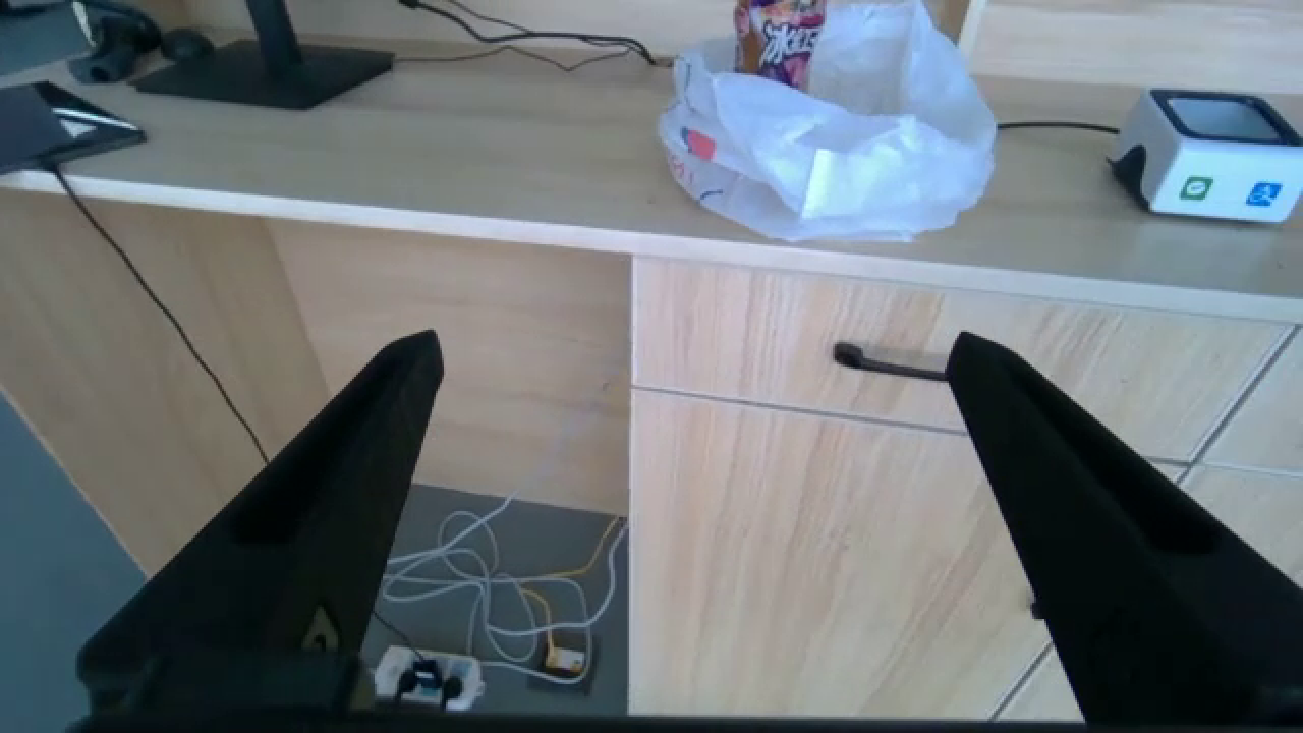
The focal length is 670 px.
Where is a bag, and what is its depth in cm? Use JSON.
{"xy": [856, 133], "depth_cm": 40.3}
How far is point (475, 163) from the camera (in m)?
0.579
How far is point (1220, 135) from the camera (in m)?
0.502
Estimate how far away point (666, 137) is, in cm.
50.7
